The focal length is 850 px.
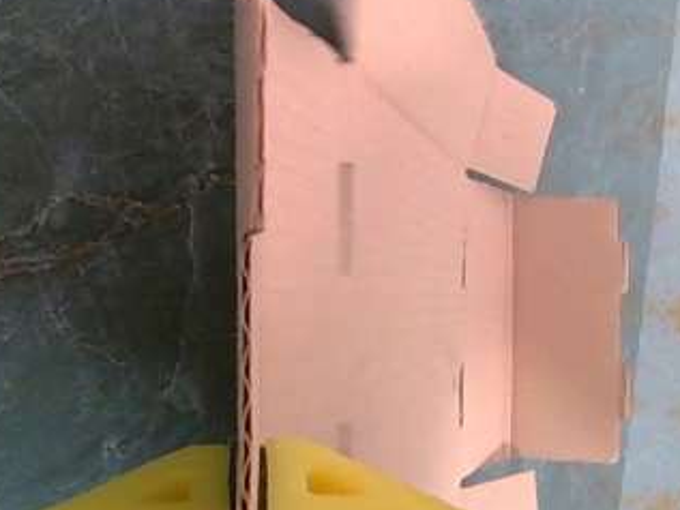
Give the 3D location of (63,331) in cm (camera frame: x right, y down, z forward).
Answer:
(-4.8, 1.3, 14.3)

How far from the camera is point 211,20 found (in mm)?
165

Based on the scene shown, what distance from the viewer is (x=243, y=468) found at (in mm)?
76

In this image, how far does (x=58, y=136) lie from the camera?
135 millimetres

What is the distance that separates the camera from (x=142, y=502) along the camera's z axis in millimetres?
77

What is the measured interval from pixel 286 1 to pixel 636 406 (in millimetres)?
536

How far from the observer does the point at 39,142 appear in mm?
132

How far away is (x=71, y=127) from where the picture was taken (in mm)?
137

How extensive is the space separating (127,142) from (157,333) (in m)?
0.04

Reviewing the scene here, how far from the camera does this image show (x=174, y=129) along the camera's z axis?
161 millimetres

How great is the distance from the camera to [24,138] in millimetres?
129

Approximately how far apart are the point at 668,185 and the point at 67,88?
592mm

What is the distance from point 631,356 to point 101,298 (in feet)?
1.82

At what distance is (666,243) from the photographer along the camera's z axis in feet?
2.13

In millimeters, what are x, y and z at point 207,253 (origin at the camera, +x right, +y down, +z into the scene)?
(-28, 0, 175)

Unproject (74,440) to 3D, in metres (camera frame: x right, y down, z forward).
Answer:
(-0.048, 0.033, 0.149)
